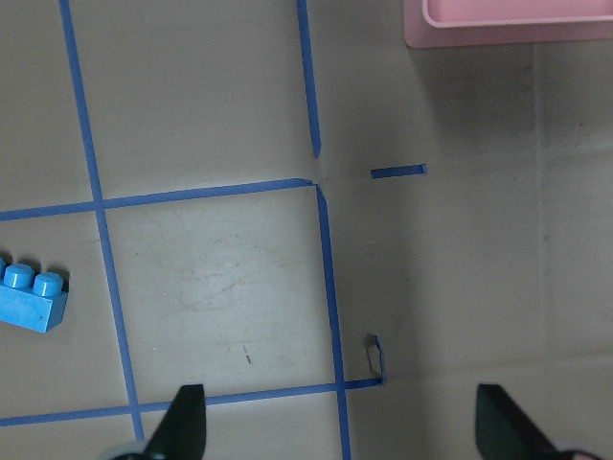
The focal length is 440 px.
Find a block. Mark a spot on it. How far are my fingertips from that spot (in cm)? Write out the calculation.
Where the fingertips would meet: pixel (343, 391), depth ≈ 16.0 cm
Block: pixel (33, 301), depth ≈ 46.5 cm
Forward = object depth - fingertip depth = 46.5 - 16.0 = 30.5 cm
Right of the fingertips ≈ -30.2 cm
Down from the fingertips ≈ 1.6 cm
Total distance = √(forward² + right² + down²) = √(30.5² + (-30.2)² + 1.6²) = 43.0 cm
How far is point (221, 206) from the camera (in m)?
0.485
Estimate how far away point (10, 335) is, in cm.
50.2
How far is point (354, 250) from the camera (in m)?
0.495
